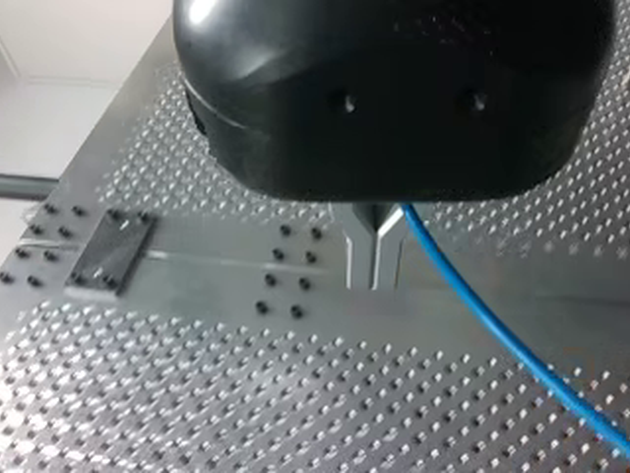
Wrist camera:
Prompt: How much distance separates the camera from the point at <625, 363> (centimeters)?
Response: Its depth is about 44.1 cm.

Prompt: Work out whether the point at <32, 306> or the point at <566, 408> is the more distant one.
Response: The point at <32, 306> is the farther one.

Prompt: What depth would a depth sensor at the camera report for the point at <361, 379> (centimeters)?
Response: Approximately 44.9 cm.

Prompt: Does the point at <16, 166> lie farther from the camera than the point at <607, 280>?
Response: yes

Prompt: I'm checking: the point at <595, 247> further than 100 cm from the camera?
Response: no

